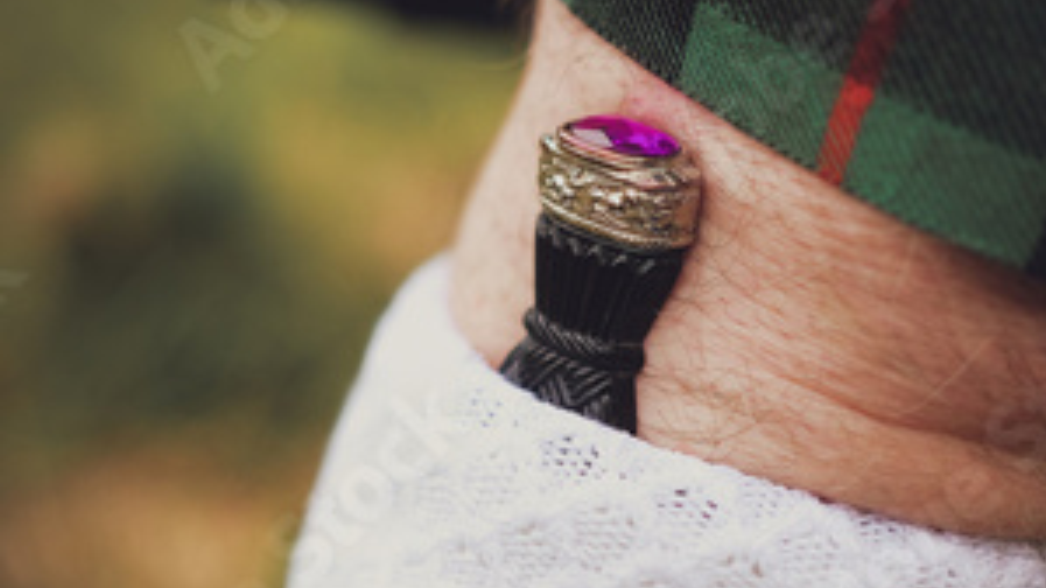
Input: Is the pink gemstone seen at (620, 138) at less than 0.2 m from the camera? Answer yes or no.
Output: no
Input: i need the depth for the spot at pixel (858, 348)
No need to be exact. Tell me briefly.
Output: In this image, the depth of the spot at pixel (858, 348) is roughly 0.32 m.
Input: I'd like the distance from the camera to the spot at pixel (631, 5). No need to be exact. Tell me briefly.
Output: The distance between the lens and the spot at pixel (631, 5) is 0.32 m.
